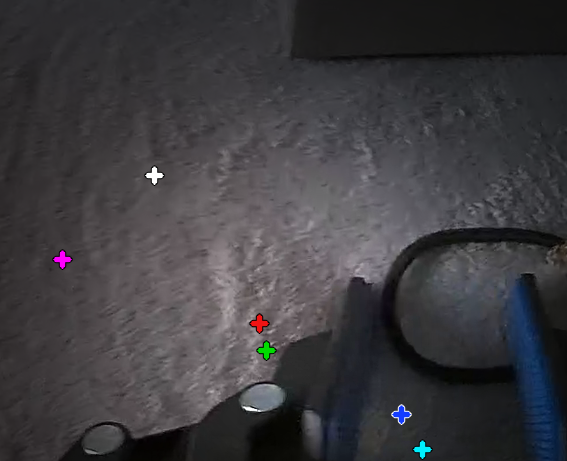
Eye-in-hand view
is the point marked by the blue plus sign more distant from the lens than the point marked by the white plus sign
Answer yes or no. No.
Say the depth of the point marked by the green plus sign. It's roughly 112 mm from the lens.
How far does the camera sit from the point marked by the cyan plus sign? Its depth is about 99 mm.
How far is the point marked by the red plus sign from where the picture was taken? Somewhere near 115 mm.
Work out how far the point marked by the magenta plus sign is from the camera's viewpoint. I'd estimate 122 mm.
